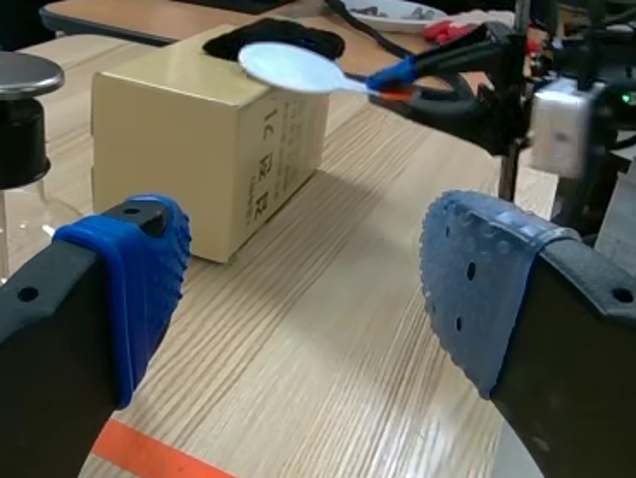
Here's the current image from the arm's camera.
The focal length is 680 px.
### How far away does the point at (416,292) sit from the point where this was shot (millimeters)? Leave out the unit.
423

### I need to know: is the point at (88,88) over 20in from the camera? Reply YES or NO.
YES

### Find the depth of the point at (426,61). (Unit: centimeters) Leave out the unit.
39.9

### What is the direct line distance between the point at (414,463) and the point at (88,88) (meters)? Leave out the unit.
0.514

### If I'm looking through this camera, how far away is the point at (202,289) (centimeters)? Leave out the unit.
39.7

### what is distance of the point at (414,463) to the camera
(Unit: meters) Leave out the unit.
0.307

